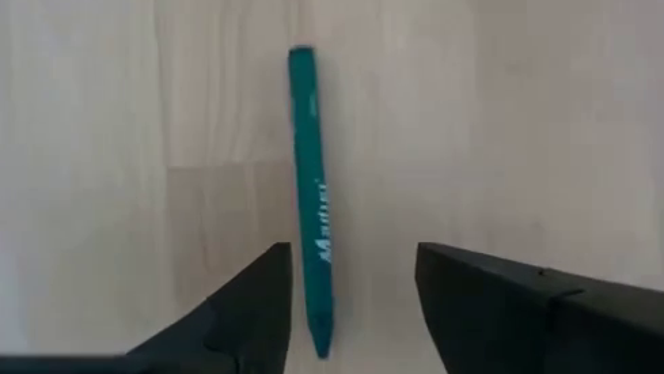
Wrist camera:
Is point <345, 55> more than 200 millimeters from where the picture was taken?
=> No.
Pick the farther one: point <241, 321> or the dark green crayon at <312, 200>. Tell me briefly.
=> I think the dark green crayon at <312, 200>.
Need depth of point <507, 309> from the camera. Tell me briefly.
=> Maybe 71 millimeters.
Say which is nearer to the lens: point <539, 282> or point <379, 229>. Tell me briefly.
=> point <539, 282>
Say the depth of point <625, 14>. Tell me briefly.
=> 138 millimeters from the camera.
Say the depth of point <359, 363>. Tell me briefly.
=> Looks like 135 millimeters.
